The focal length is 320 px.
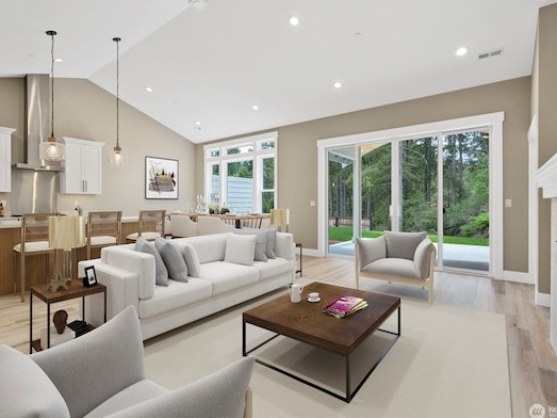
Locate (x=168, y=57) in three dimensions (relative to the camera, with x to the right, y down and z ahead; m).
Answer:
(-1.92, -2.65, 5.39)

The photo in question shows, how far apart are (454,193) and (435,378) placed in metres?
3.80

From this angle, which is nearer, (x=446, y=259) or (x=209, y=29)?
(x=209, y=29)

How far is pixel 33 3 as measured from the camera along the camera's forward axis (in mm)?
3228

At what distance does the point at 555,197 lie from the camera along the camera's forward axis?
9.11 feet

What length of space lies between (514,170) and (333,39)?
10.7 ft

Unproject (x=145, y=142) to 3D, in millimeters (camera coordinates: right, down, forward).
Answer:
(-3462, -1727, 8009)

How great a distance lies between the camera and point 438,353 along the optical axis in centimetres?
262

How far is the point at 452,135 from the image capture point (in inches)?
210

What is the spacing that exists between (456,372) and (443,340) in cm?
52

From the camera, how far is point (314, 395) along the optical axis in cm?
207

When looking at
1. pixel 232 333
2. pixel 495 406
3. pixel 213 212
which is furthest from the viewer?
pixel 213 212

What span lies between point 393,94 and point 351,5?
2172 mm

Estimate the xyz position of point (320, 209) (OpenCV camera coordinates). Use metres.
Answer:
(0.88, 0.01, 6.78)

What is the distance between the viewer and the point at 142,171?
7.98m

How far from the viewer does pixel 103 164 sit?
23.4 feet

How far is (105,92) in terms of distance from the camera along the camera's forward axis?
7.14 m

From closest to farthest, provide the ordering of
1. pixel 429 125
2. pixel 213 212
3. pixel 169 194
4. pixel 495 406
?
1. pixel 495 406
2. pixel 429 125
3. pixel 213 212
4. pixel 169 194

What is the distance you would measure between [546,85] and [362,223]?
3.47 meters

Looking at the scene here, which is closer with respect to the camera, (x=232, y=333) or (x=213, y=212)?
(x=232, y=333)

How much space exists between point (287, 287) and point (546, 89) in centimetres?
378

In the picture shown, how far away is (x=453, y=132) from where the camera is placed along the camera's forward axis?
5.31m

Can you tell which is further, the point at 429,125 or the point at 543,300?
the point at 429,125
